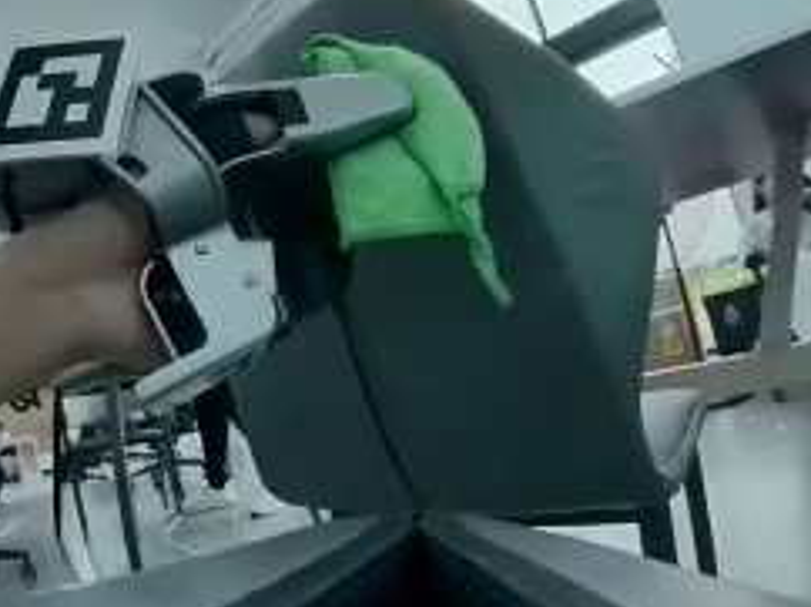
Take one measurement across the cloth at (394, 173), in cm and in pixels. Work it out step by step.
Physical span ~ 7.6 cm
Edges: (331, 185), (483, 158)
Span in the image = sqrt((483 - 331)**2 + (185 - 158)**2) = 154 px
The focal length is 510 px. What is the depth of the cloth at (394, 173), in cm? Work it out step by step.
Distance from the camera = focal length * physical span / span in the image = 510 * 7.6 / 154 = 25.2 cm
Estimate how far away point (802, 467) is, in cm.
120.3
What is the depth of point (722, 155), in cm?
65.5
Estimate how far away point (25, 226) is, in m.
0.188
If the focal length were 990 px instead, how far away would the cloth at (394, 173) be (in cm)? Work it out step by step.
Distance from the camera = focal length * physical span / span in the image = 990 * 7.6 / 154 = 48.9 cm
